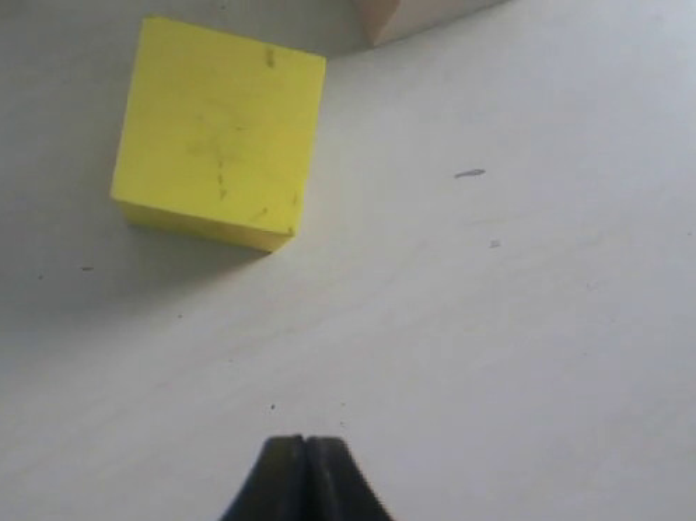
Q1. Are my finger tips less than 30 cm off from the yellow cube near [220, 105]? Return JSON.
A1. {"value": true}

